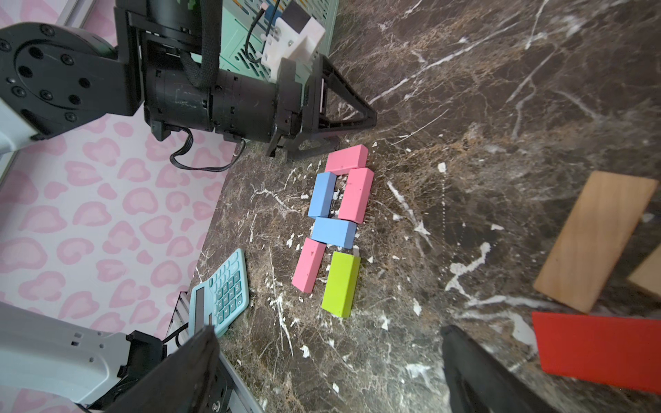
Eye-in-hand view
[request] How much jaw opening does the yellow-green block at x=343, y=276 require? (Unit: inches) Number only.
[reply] 1.3
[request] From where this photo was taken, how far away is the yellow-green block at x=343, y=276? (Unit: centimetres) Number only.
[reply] 24.9
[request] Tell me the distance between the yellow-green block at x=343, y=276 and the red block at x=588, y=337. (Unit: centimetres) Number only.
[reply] 17.6
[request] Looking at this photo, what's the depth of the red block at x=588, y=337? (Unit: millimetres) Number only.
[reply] 121
